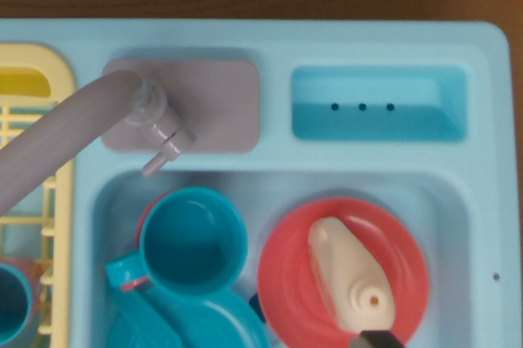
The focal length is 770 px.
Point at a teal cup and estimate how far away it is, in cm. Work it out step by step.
Position in the image: (191, 239)
Edge pixels: (173, 293), (184, 188)
Size in the image = √((184 - 173)² + (293 - 188)²) = 106 px
Physical size ≈ 5.6 cm
Distance from the camera = focal length · physical size / size in the image = 770 · 5.6 / 106 = 40.7 cm
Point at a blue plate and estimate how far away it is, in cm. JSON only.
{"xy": [220, 327], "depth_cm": 45.7}
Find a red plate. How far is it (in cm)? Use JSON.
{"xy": [296, 310], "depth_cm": 45.5}
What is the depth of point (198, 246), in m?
0.449
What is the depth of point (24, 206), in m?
0.473
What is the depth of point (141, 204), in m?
0.469
